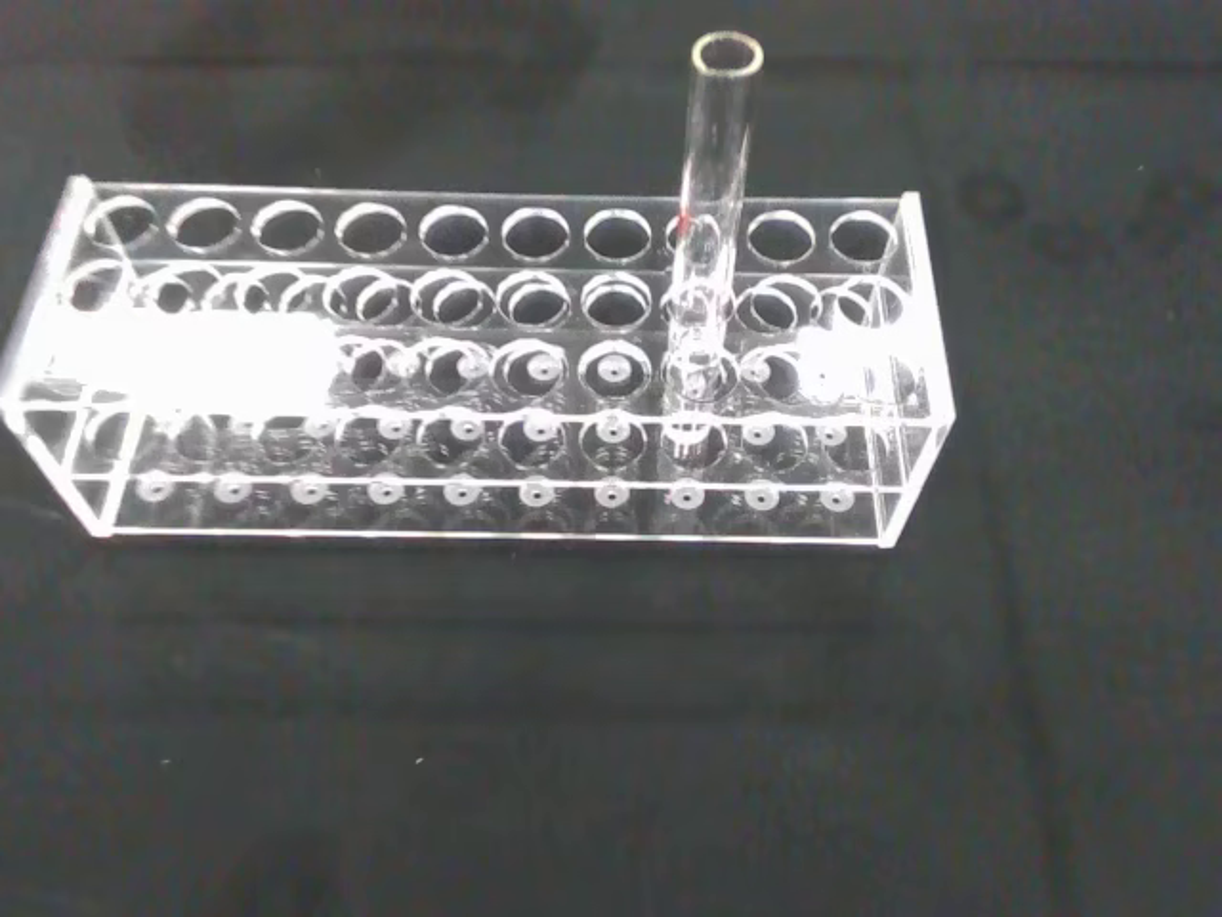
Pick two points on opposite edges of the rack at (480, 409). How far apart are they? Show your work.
Physical size ≈ 10.4 cm
Edge pixels: (474, 535), (481, 195)
Size in the image = √((481 − 474)² + (535 − 195)²) = 340 px
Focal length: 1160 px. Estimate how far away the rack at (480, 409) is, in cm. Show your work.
Depth = focal length × physical size ÷ size in the image = 1160 × 10.4 ÷ 340 = 35.5 cm
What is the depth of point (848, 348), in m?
0.350
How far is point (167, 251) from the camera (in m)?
0.351
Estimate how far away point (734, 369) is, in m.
0.342
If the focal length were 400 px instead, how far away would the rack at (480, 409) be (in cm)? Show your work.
Depth = focal length × physical size ÷ size in the image = 400 × 10.4 ÷ 340 = 12.2 cm
